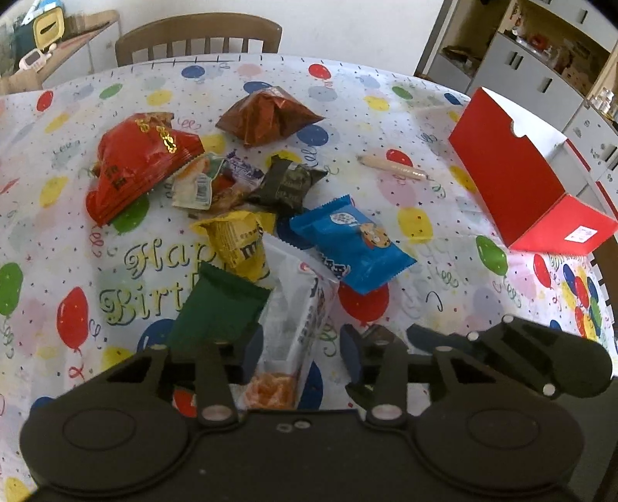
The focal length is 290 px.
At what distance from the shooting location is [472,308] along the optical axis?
0.228 m

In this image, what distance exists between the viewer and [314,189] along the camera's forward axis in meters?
0.263

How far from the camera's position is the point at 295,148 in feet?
0.956

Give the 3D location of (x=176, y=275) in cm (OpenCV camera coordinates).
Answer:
(-9.4, 0.9, 19.9)

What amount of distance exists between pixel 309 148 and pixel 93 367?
28.6 cm

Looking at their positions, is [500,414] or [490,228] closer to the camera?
[500,414]

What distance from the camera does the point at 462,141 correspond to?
13.60 inches

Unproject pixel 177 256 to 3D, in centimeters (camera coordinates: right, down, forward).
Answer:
(-9.6, -0.4, 20.6)

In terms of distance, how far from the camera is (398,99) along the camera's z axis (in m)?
0.412

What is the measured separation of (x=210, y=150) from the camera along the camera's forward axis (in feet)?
0.886

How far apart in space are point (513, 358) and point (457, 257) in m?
0.152

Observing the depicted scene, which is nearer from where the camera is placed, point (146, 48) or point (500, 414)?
point (500, 414)

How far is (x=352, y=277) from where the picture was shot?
19.5cm

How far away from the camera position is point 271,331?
152 mm

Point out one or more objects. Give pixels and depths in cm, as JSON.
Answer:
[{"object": "blue cookie packet", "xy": [348, 243], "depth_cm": 20.1}, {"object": "red bag", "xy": [143, 170], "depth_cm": 19.9}, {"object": "dark wrapped snack", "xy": [290, 185], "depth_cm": 22.7}, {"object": "bench", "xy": [425, 97], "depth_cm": 44.7}, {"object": "long white packet", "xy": [297, 309], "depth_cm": 15.5}, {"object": "green packet", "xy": [220, 309], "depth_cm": 18.5}]

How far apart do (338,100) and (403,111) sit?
109 mm

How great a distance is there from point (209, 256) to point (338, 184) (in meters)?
0.143

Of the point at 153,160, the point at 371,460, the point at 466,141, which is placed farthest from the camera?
the point at 466,141
